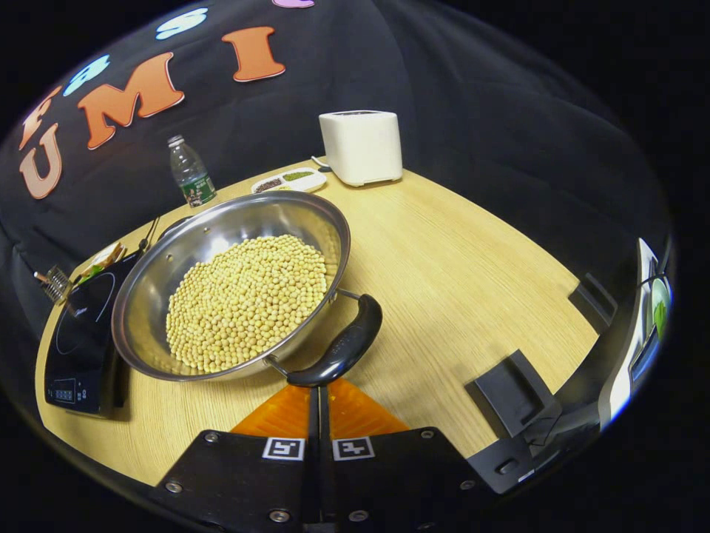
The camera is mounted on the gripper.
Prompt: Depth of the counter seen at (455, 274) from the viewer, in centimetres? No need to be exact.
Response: 23cm

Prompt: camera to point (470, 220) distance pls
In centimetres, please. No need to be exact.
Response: 30cm

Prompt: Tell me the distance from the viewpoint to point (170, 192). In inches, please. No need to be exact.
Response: 21in

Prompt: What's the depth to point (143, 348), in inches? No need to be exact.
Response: 5in

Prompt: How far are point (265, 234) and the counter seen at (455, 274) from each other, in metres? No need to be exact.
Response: 0.23m

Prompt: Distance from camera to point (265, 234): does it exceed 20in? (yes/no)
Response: no

